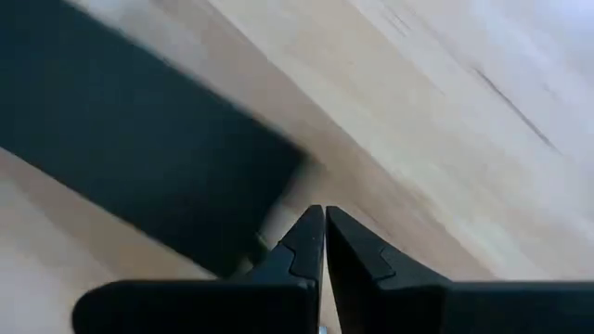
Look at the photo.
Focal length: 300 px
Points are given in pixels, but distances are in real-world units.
Please give distance of pixel x=571, y=60 from pixel x=588, y=178.
=> Approx. 54 mm.
What is the distance between pixel x=103, y=224 and pixel x=349, y=54, measured point to point?
=> Approx. 142 mm.
So how far away from us is pixel x=588, y=178 in this picture?
=> Approx. 136 mm.
Under 100 mm from the camera, pixel x=58, y=292? Yes or no?
=> No.
